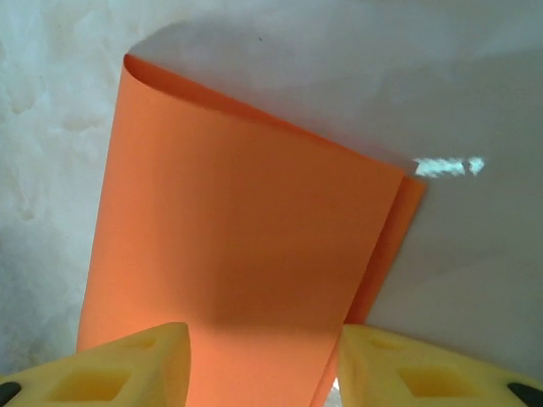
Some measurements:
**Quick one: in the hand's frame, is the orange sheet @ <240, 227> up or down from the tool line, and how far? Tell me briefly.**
The gripper should go 2.1 cm up.

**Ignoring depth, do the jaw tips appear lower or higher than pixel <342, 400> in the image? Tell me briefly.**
The jaw tips are higher in the image.

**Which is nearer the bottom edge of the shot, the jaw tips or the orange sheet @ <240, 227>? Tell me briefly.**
The jaw tips are closer to the bottom edge than the orange sheet @ <240, 227>.

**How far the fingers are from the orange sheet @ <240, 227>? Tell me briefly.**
Around 1 inch, I'd say.

